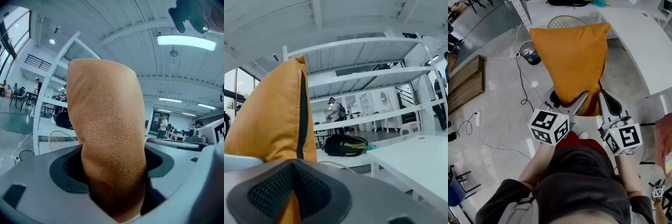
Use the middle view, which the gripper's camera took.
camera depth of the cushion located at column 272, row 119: 107 mm
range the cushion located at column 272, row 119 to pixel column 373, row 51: 1613 mm
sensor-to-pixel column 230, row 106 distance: 2839 mm
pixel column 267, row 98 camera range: 123 mm
